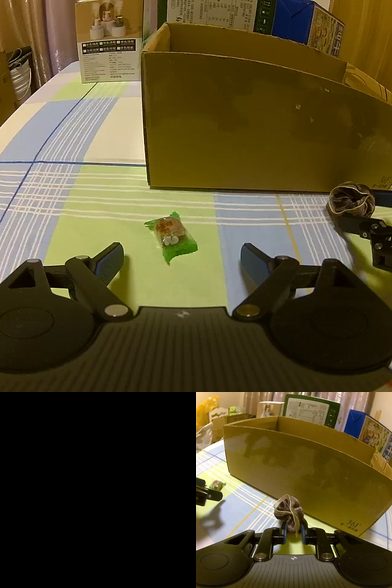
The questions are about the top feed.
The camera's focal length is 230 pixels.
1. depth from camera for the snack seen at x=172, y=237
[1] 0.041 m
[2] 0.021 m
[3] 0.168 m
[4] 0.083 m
3
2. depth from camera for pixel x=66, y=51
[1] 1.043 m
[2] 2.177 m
1
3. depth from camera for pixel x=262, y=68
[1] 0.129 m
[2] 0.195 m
1
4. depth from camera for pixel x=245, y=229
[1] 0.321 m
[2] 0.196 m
2
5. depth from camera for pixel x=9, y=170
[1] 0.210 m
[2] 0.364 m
1
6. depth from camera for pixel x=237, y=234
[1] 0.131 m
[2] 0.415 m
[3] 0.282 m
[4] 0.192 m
4
